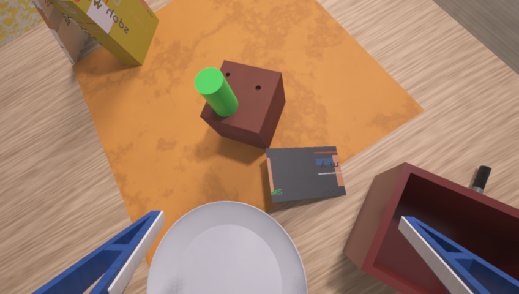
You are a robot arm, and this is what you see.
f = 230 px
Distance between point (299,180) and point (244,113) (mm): 98
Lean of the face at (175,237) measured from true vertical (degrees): 62
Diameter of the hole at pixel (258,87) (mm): 6
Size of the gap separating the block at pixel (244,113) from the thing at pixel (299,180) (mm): 7
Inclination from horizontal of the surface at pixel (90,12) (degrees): 90
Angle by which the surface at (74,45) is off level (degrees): 52
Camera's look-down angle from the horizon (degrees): 72
